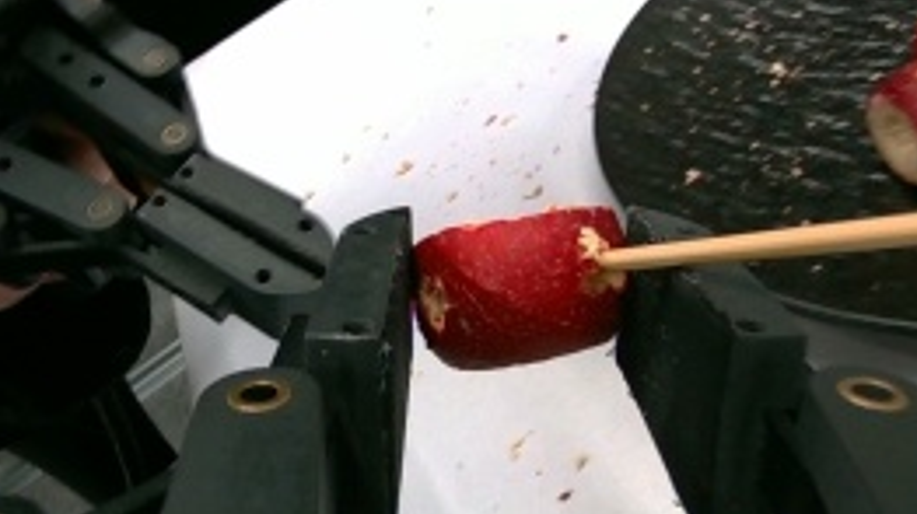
Question: Pushing the black plate at x=764, y=36 rightward: does that bring it nearer the image centre?
1. no 2. yes
Answer: 1.

Question: Where should a text box go to avoid covering the black plate at x=764, y=36, right or left?
1. left 2. right
Answer: 1.

